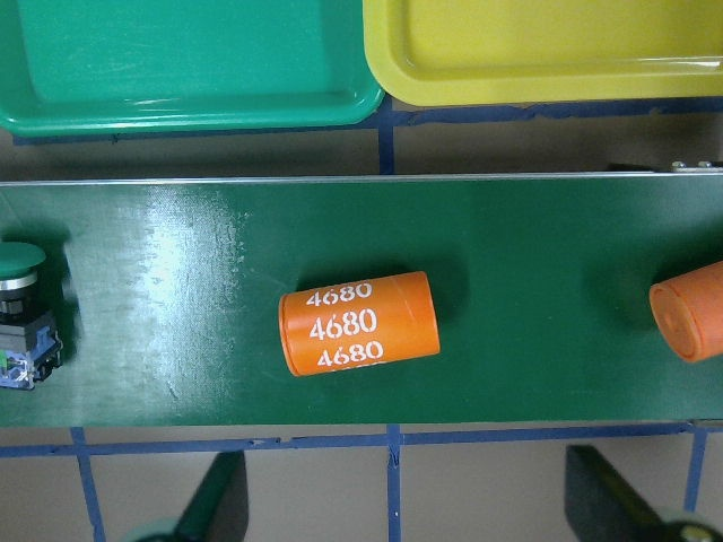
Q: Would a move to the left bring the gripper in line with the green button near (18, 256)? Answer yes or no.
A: yes
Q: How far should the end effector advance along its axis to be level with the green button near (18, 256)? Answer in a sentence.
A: Only counting the approach direction, the green button near (18, 256) is forward of the fingertip plane by 12.9 cm.
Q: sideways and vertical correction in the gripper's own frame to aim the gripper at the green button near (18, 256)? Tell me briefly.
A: Move the gripper 20.0 cm left and 5.5 cm up.
